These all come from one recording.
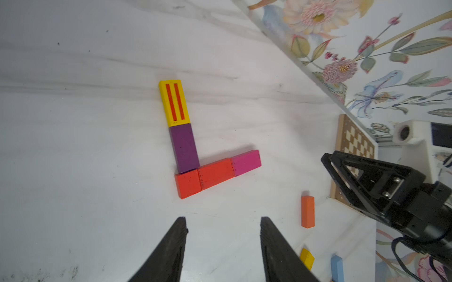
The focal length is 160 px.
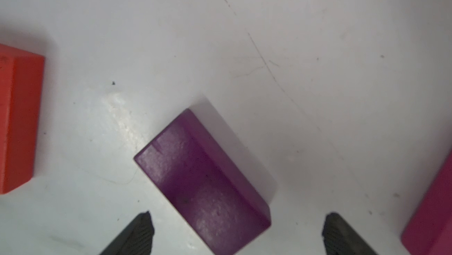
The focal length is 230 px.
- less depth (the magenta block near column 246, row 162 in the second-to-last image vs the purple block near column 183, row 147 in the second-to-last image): The purple block
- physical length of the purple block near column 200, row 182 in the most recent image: 58 millimeters
